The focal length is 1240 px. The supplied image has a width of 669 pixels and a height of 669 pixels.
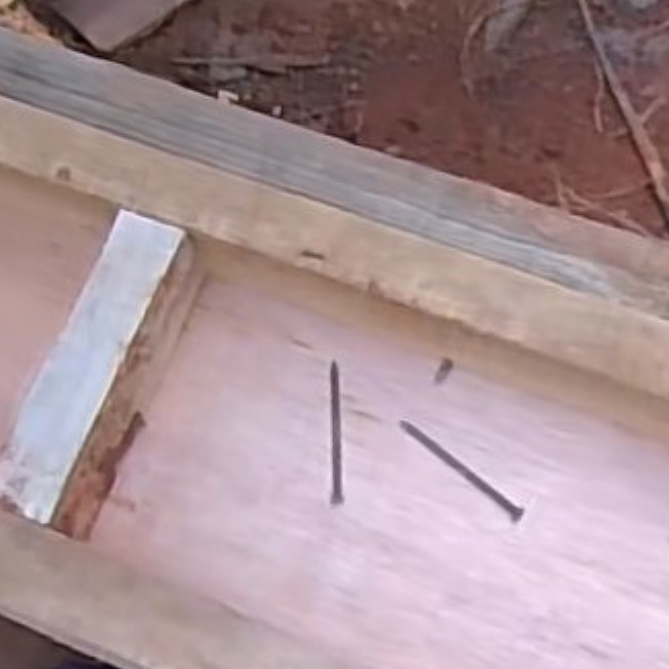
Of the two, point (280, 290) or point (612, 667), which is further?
point (280, 290)

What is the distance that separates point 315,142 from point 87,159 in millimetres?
124

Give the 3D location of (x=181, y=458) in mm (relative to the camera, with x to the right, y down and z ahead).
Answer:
(-76, 61, 625)

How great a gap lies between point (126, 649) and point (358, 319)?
205mm

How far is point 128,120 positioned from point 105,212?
6.3cm

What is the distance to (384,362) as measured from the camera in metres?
0.64

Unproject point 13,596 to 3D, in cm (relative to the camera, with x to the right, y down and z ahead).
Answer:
(-14.0, 11.3, 55.3)

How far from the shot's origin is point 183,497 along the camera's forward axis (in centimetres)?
60.8

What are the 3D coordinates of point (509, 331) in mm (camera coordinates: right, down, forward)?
(82, -2, 580)

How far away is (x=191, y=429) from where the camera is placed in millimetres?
625

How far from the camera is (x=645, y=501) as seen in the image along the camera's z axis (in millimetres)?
598

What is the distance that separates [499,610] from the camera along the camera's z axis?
58.2 centimetres

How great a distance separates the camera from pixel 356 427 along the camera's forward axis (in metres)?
0.63

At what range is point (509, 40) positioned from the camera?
1.07 metres

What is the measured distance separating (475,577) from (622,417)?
0.350 feet

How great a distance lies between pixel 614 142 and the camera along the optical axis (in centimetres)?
100.2

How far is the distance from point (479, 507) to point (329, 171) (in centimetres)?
18.7

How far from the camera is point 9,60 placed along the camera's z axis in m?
0.70

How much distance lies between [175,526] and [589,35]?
0.65 m

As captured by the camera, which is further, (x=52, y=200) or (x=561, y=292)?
(x=52, y=200)
